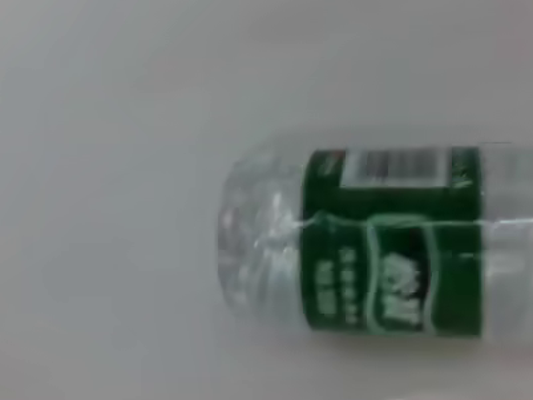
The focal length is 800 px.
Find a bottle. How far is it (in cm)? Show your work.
Location: (495, 242)
Endpoints: (438, 334), (445, 146)
Size in pixels = sqrt((445 - 438)^2 + (334 - 146)^2) = 188 px
Actual size: about 5.7 cm
Depth = focal length * actual size / size in pixels = 800 * 5.7 / 188 = 24.3 cm
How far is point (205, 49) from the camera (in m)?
0.361
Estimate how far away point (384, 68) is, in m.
0.332
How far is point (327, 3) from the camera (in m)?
0.357
